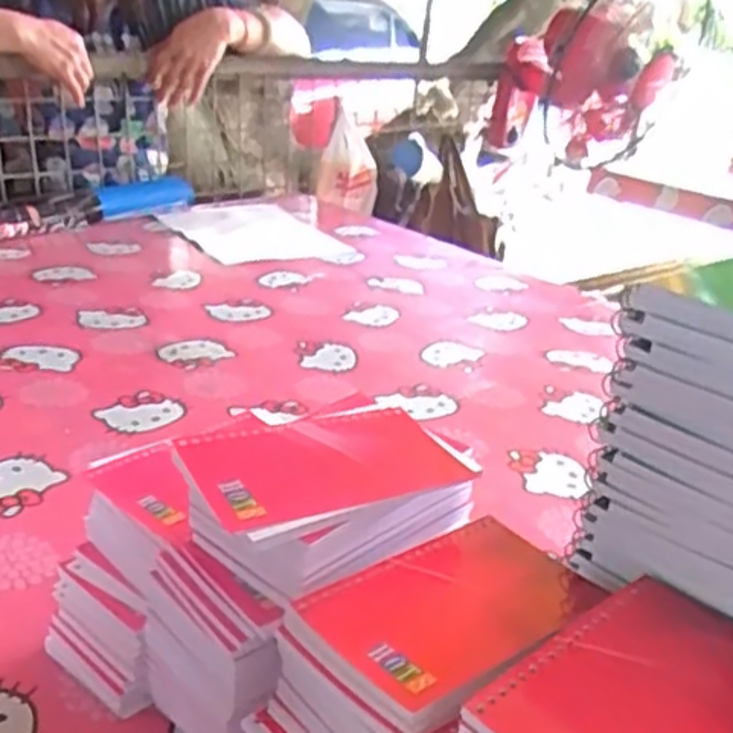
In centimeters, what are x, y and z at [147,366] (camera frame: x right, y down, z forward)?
(-22.7, 0.1, 91.5)

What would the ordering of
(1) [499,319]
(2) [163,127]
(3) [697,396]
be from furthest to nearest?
(2) [163,127]
(1) [499,319]
(3) [697,396]

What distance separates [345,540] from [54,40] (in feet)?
3.551

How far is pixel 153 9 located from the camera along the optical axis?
150.2 centimetres

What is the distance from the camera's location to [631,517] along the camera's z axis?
40.1 centimetres

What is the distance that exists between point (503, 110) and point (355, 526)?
1.713 meters

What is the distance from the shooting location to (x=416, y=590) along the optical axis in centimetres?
39.7

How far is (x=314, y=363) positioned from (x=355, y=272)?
34.5cm

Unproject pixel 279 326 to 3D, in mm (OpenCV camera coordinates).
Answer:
(-104, -46, 1062)

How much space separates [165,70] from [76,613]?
3.695 feet

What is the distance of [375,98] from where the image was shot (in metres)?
1.925

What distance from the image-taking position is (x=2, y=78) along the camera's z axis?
1.330m

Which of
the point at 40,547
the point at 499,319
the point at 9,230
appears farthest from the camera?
the point at 9,230

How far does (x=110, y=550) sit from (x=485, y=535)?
0.709 feet

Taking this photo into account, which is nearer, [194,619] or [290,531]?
[290,531]

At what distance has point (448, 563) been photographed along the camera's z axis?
0.415 m

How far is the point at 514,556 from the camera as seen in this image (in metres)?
0.416

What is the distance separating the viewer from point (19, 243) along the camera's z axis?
4.247 ft

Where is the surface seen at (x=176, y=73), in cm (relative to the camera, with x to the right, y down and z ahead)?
(-30.5, -46.5, 145.8)

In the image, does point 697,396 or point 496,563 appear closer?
point 697,396

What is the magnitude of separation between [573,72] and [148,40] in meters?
0.803

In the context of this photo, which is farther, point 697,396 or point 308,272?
point 308,272

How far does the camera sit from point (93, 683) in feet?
1.622
